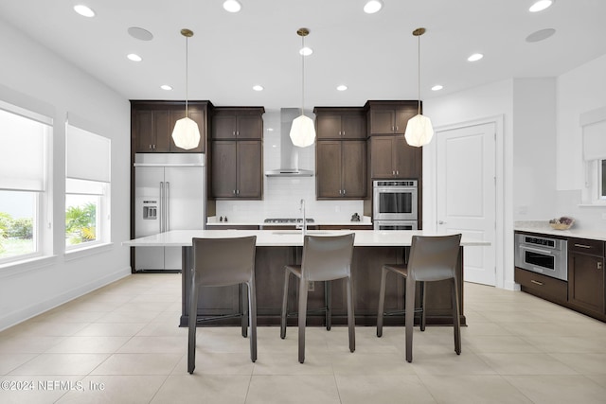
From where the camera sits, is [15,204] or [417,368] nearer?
[417,368]

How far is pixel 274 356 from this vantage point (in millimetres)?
2297

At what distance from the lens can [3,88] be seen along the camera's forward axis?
274cm

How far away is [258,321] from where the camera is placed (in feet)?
9.36

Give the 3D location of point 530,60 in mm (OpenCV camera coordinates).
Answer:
(2722, -1698, 3584)

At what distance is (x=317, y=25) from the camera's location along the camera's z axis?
285 centimetres

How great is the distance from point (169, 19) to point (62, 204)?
2453 millimetres

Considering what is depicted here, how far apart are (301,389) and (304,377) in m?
0.13

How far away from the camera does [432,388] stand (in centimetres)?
191

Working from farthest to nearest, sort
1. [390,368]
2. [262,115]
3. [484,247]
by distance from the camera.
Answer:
[262,115]
[484,247]
[390,368]

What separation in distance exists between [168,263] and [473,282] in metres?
4.78

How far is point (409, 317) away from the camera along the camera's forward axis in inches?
86.5

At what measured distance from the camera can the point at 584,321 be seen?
3021mm

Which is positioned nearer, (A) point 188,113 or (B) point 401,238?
(B) point 401,238

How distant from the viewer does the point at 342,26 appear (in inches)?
113

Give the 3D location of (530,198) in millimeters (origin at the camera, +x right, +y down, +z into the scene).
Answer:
(3083, -51, 4059)

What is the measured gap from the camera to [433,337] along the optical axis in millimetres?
2645

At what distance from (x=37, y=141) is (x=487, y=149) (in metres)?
5.60

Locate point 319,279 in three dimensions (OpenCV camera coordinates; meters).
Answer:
(0.13, 0.60, 2.30)

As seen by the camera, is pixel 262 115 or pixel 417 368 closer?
pixel 417 368

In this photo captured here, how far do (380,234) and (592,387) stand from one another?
1.81 metres

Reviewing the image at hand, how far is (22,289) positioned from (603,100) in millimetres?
6614

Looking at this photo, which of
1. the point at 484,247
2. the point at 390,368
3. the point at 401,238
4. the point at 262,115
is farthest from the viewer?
the point at 262,115
